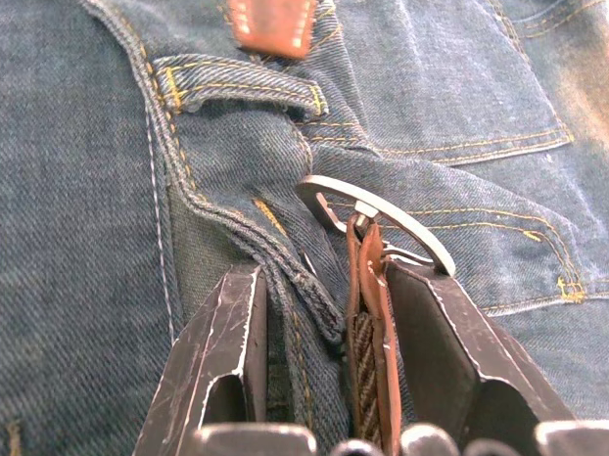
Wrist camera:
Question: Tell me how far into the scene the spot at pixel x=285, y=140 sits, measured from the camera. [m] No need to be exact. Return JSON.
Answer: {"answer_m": 0.11}

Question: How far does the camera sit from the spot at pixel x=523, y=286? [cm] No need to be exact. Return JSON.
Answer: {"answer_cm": 15}

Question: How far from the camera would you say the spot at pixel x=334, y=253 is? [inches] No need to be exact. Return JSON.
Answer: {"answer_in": 5}

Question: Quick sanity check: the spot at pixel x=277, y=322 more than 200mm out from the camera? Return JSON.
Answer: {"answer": false}

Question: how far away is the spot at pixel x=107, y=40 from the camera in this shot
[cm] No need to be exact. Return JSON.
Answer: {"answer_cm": 11}

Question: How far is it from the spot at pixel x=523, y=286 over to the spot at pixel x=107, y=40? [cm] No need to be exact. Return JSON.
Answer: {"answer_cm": 17}

